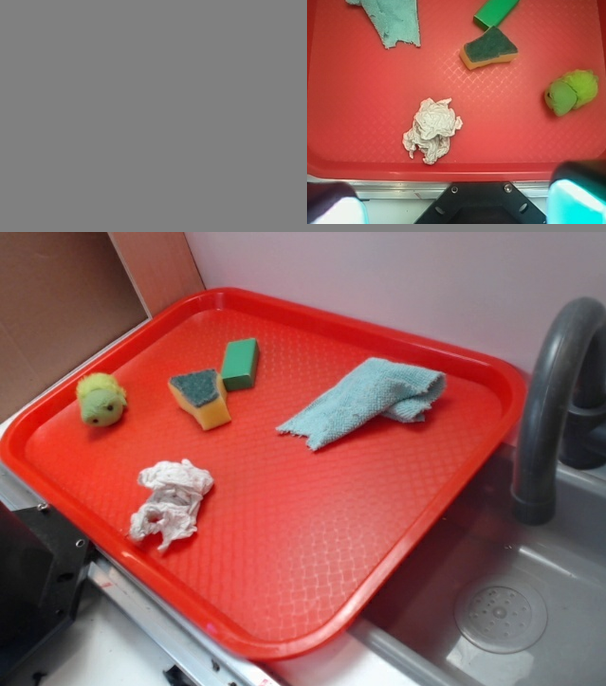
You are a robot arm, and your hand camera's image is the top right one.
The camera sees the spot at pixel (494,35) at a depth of 29 centimeters.
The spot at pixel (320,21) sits 30 centimeters from the camera.
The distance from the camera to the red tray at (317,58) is 30 centimeters.
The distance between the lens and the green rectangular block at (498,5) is 30 centimeters.
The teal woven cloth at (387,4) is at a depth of 30 centimeters.
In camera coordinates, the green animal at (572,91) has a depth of 28 centimeters.
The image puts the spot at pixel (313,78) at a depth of 30 centimeters.
